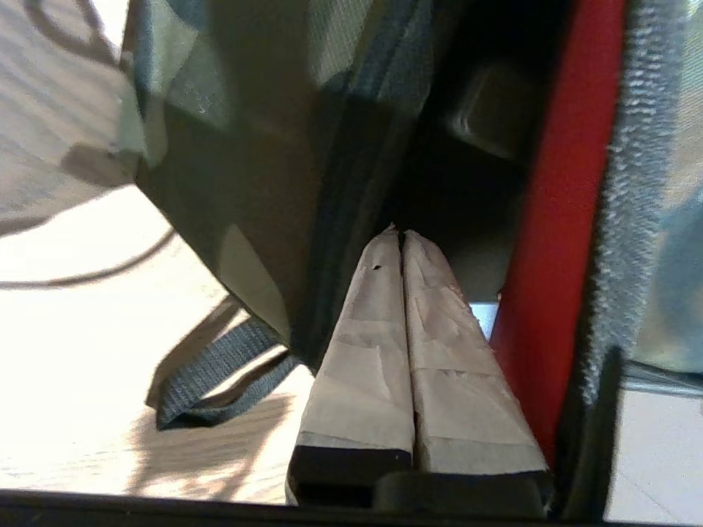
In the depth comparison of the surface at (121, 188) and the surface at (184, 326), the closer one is the surface at (121, 188).
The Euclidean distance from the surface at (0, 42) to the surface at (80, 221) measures 9 cm.
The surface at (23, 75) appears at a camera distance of 21 cm.
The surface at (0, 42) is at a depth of 20 cm.
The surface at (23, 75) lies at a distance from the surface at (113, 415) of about 22 cm.
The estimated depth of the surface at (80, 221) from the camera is 26 cm.
